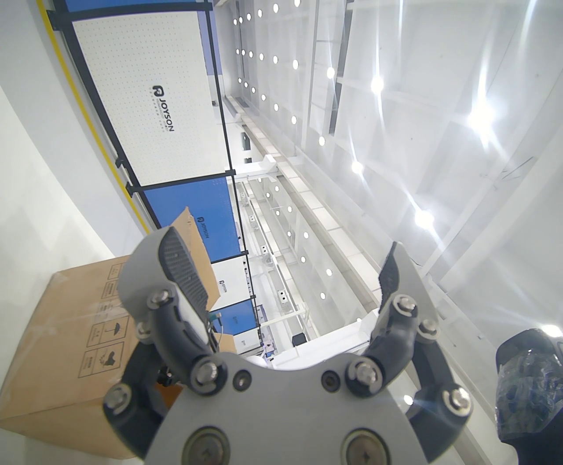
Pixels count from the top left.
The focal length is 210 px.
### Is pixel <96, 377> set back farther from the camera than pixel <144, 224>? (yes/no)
No.

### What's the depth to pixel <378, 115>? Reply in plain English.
It's 6.48 meters away.

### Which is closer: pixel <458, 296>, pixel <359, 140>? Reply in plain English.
It's pixel <458, 296>.

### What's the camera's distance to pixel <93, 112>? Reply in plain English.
Roughly 1.78 meters from the viewpoint.

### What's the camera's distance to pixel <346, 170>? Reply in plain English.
It's roughly 8.48 meters from the lens.

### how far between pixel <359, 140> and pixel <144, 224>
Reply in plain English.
Around 7.33 meters.

